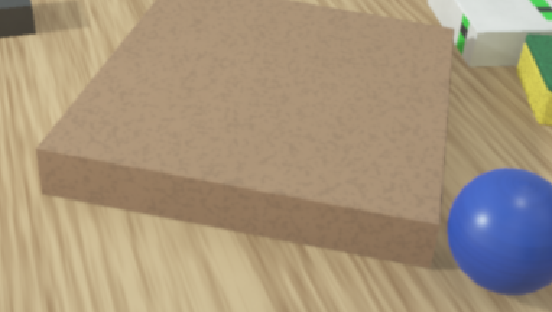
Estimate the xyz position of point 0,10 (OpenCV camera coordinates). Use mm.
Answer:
(-169, -90, 488)

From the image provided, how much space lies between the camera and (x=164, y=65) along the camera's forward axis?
0.43 m

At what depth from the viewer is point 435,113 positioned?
1.349 ft

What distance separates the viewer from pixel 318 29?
0.47 meters

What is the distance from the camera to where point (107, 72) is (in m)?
0.42

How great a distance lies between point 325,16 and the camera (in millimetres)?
488

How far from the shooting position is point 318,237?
0.37 m

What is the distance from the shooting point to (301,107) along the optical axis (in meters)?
0.41

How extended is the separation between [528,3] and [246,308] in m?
0.32

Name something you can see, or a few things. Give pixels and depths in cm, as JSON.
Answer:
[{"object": "block", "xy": [7, 9], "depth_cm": 48.9}, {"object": "box", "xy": [493, 13], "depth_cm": 50.9}, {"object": "ball", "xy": [510, 231], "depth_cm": 31.8}]

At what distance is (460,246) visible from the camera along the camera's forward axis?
33.5 centimetres

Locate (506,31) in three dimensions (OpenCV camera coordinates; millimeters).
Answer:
(152, -82, 492)
